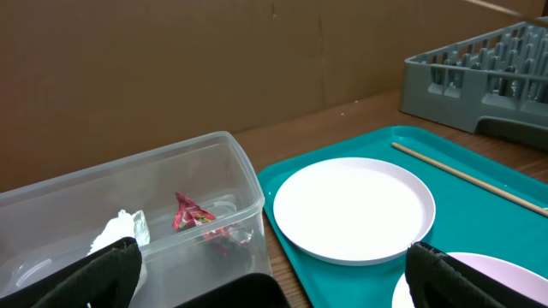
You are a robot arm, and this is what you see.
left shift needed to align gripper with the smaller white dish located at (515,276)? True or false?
False

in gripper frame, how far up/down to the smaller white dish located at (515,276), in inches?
Down 3.7 inches

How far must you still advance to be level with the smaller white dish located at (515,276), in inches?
2.7 inches

